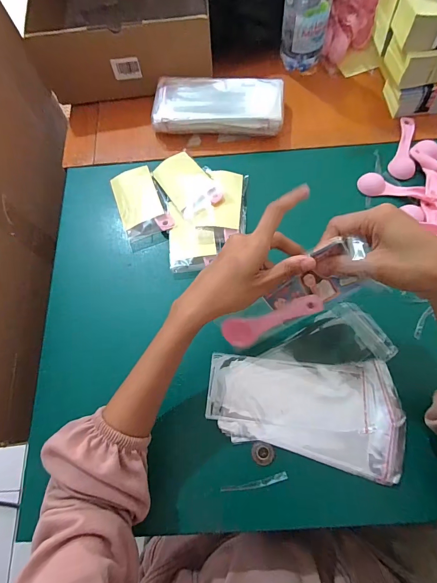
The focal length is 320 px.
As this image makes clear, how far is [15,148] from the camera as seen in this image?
0.47 meters

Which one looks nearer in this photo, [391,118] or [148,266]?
[148,266]

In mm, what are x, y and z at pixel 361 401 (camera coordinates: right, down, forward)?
(156, 120, 348)

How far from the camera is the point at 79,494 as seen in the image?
0.26 meters

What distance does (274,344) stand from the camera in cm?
38.1

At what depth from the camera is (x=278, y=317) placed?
1.095 feet

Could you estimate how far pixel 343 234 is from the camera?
0.28 metres

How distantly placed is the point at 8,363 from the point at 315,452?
0.39m

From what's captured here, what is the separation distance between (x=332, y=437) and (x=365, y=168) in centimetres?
37.1

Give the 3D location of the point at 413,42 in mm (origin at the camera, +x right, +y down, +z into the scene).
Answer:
(252, -320, 426)

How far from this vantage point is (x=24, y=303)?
0.46m

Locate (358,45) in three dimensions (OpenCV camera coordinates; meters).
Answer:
(0.230, -0.403, 0.542)

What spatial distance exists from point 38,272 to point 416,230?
1.604ft

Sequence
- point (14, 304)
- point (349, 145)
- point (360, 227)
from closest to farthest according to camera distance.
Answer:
point (360, 227) < point (14, 304) < point (349, 145)

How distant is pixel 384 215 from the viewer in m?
0.26

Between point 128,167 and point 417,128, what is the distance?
433 mm

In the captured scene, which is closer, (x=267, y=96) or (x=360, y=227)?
(x=360, y=227)

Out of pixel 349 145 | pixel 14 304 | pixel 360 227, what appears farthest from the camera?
pixel 349 145

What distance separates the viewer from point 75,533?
238mm

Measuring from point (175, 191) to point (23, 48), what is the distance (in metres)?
0.32

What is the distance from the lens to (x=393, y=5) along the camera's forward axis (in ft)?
1.49

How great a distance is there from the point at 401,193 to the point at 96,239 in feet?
1.39

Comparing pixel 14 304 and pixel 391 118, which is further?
pixel 391 118
